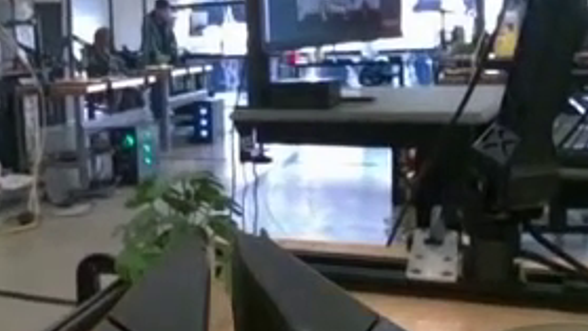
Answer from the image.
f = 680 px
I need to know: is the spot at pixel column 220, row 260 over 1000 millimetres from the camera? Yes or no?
no
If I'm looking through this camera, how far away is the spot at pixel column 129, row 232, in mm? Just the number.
723
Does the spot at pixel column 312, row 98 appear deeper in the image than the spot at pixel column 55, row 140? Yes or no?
no
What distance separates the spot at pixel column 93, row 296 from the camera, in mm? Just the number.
730
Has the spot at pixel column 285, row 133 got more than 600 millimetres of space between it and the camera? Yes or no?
yes
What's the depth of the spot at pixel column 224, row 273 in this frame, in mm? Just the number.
732
